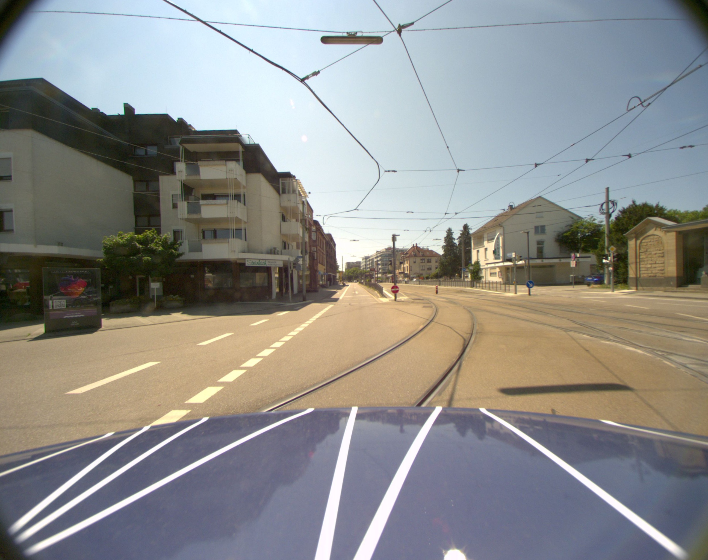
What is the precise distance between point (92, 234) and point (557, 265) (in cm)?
4900

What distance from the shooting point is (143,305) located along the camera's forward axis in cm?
1455

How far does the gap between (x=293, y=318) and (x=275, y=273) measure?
11.5 metres

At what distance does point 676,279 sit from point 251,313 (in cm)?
2802

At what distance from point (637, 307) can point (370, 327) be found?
11.2 metres

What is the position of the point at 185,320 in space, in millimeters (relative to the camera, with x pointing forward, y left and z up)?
(12045, 8213, -1820)

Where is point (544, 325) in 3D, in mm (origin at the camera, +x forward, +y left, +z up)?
(7395, -5629, -1273)

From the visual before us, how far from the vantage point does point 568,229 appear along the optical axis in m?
36.9

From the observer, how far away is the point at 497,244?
135 feet

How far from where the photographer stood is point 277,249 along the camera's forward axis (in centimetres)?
2149

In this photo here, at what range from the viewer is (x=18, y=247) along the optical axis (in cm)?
1200

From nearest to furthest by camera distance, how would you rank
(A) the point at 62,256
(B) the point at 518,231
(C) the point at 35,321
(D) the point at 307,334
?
1. (D) the point at 307,334
2. (C) the point at 35,321
3. (A) the point at 62,256
4. (B) the point at 518,231

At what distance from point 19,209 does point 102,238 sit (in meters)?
3.81

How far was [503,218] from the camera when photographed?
42405mm

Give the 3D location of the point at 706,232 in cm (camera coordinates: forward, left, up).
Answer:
(1544, -2180, 309)

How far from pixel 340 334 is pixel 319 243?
46690 mm

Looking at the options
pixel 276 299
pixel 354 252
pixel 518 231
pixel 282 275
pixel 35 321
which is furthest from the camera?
pixel 354 252

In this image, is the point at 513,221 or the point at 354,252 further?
the point at 354,252

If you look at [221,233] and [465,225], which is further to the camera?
[465,225]

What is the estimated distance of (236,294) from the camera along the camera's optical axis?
64.0 ft

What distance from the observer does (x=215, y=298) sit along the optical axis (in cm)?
1955

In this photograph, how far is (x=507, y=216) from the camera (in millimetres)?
40962

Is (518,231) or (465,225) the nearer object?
(518,231)
